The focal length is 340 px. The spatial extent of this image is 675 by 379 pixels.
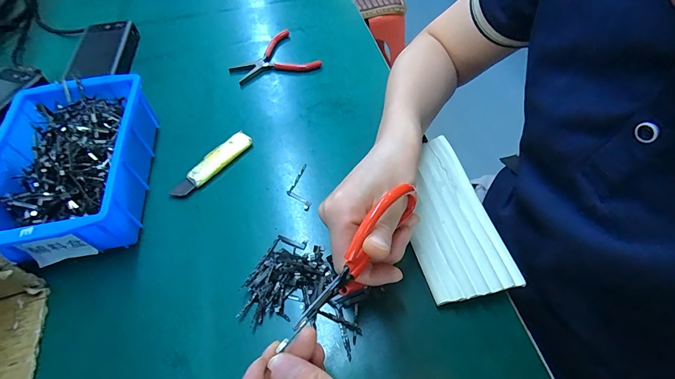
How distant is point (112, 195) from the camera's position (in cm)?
30.2

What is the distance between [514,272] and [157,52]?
1.867ft

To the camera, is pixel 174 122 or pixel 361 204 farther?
pixel 174 122

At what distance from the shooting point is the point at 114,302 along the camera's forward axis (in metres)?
0.310

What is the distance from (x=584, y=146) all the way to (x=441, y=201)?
13.0 centimetres

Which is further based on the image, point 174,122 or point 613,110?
point 174,122

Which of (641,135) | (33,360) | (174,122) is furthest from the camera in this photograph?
(174,122)

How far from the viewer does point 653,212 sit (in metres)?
0.200

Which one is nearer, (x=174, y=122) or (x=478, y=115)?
(x=174, y=122)

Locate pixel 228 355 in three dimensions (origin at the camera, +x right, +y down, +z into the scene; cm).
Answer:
(-9.0, 13.7, 28.2)

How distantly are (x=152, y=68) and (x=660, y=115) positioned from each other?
585mm

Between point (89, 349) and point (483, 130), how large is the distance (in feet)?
1.911

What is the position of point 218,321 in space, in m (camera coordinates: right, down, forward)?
(-0.102, 0.114, 0.294)

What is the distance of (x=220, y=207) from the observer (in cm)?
36.5

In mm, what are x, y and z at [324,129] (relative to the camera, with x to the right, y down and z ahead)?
(-16, -75, 423)

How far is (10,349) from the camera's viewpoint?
286mm

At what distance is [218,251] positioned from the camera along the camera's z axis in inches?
13.12

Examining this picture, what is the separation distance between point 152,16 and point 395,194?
599 mm

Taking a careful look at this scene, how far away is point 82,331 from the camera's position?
297mm

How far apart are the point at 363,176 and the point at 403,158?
3.7cm

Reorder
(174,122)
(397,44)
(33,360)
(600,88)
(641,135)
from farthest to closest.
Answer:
1. (397,44)
2. (174,122)
3. (33,360)
4. (600,88)
5. (641,135)

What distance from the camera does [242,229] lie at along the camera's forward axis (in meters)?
0.346

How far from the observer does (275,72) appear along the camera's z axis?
0.487 metres
